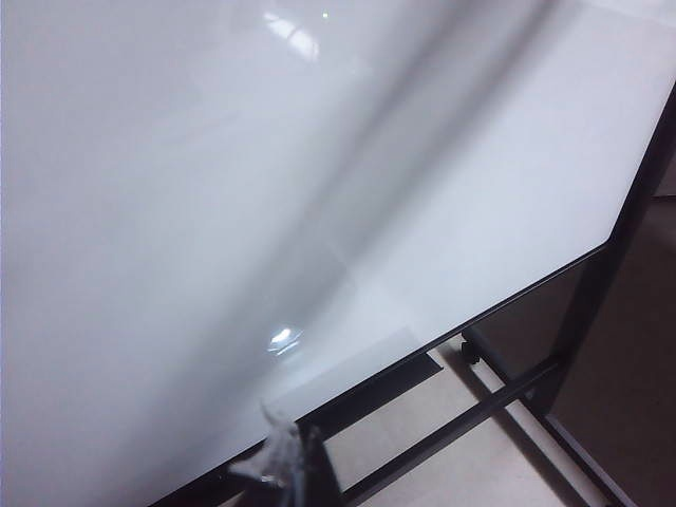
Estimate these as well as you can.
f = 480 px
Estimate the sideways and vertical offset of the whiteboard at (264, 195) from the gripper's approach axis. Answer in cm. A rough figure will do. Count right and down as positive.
(-5, 4)
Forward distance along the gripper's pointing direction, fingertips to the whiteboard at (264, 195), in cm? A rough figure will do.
24
